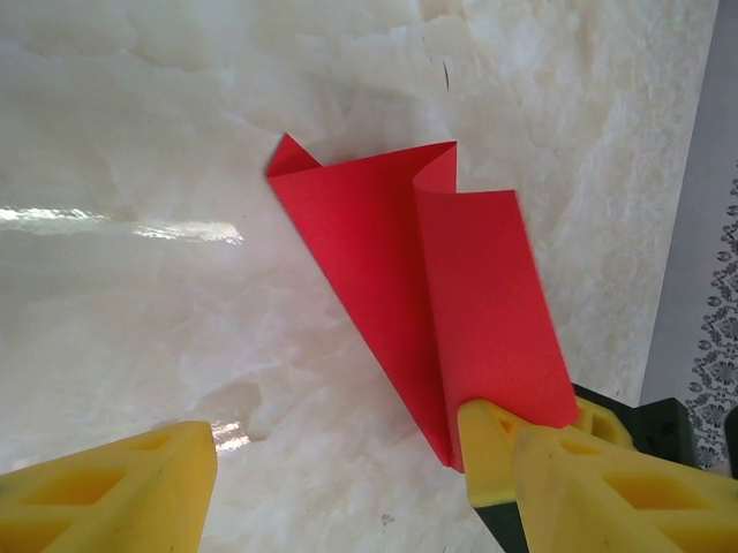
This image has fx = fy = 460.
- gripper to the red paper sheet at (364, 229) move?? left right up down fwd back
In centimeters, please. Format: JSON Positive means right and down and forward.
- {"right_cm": 0.0, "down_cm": -1.3, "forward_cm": 9.5}
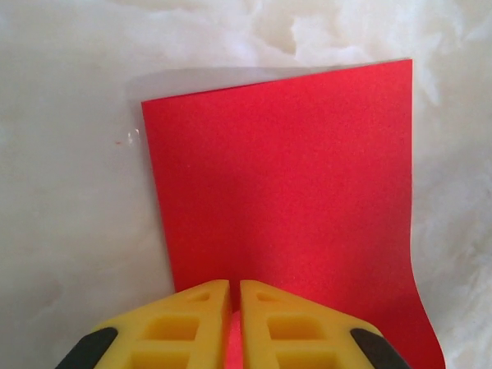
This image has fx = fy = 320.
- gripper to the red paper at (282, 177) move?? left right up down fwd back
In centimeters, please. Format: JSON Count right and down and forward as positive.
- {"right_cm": 1.4, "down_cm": -3.0, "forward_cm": 1.5}
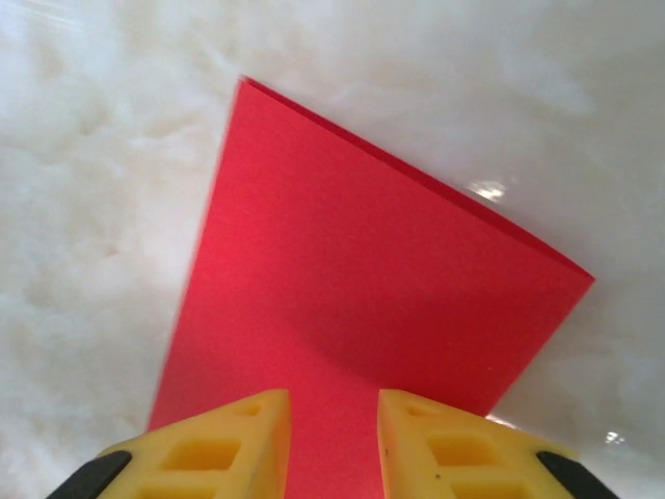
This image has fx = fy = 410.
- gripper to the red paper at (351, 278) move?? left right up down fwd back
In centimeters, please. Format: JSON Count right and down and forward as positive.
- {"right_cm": 0.4, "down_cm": -2.2, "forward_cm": 2.1}
